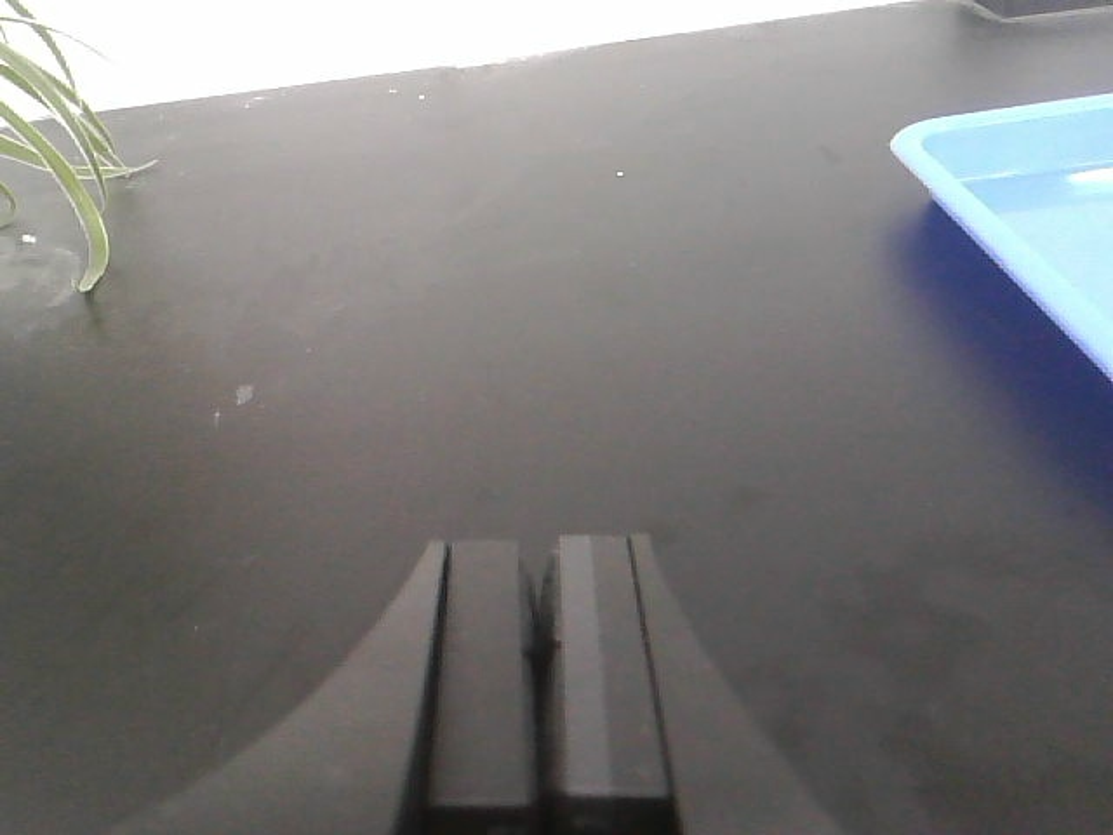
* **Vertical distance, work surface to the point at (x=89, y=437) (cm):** 0
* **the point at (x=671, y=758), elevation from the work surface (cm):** 15
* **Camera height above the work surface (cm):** 22
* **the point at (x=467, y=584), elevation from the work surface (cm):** 14
